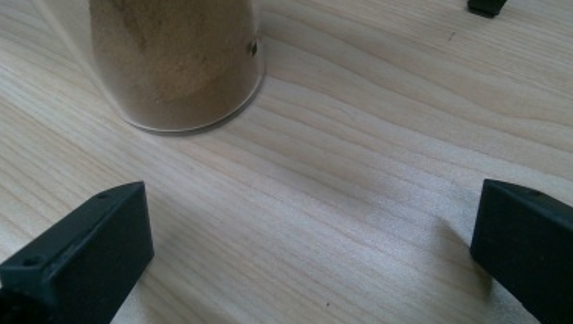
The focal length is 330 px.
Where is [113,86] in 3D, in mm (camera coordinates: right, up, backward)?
(-50, 22, -95)

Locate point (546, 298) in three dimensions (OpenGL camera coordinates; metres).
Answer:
(0.052, -0.027, -0.066)

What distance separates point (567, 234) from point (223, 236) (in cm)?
8.0

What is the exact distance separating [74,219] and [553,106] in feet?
0.50

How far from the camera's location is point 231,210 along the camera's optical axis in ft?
0.34

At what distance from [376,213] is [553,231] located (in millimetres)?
45

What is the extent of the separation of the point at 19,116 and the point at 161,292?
87mm

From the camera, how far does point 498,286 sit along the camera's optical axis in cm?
9.3

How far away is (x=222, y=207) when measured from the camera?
0.10 m

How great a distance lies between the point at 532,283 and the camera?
0.227ft

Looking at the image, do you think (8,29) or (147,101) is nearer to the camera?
(147,101)

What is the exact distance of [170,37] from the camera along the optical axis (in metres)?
0.08

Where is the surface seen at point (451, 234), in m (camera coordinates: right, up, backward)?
(0.049, -0.022, -0.099)

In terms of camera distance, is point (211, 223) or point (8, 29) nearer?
point (211, 223)

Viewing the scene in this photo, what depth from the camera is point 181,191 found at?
10.6cm

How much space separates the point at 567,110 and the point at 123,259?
0.492 ft

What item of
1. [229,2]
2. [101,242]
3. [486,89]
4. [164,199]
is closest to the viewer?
[101,242]

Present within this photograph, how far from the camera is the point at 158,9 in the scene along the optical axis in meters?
0.07

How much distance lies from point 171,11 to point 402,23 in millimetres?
103

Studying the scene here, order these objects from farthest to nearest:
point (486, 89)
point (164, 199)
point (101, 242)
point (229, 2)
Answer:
point (486, 89)
point (164, 199)
point (229, 2)
point (101, 242)

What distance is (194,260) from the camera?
0.10 meters

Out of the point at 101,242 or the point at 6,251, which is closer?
the point at 101,242

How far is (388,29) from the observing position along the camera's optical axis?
0.459 feet
